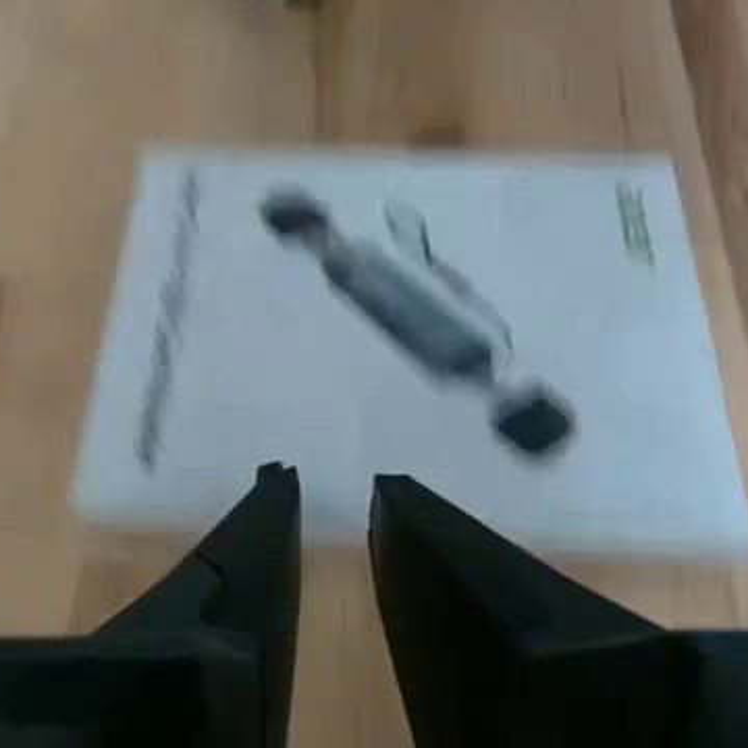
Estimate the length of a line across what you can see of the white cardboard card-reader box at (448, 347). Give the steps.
Physical span ≈ 12.9 cm
Edges: (107, 333), (715, 359)
Span in the image = √((715 - 107)² + (359 - 333)²) = 609 px
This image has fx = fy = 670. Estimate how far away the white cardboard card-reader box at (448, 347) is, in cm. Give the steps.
Depth = focal length · physical span / span in the image = 670 · 12.9 / 609 = 14.2 cm
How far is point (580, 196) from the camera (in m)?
0.16
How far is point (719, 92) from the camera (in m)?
0.17
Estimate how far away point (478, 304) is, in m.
0.15
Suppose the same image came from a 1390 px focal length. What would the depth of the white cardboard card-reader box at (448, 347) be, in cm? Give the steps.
Depth = focal length · physical span / span in the image = 1390 · 12.9 / 609 = 29.4 cm
